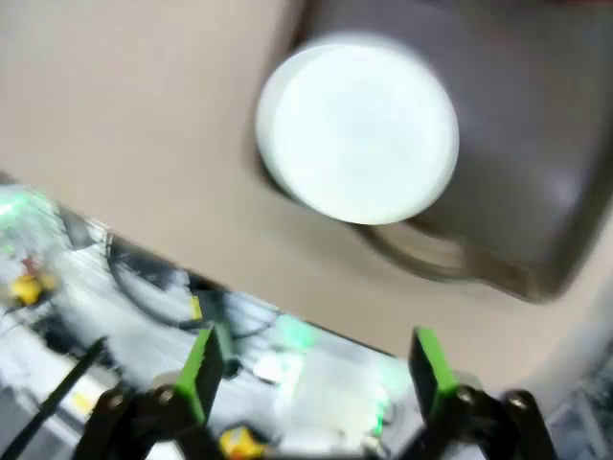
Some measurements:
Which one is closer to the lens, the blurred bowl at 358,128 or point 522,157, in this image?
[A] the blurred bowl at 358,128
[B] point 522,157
[A]
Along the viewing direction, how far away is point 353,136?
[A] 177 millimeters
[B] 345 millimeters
[A]
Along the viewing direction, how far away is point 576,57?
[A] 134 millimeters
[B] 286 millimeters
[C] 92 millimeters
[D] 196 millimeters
[D]
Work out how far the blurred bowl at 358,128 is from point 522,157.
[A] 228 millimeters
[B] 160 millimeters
[B]
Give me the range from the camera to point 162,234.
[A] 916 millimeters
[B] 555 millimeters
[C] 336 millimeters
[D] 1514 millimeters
[C]
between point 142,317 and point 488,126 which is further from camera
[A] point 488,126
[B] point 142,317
[B]
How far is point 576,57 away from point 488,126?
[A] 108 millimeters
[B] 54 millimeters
[A]
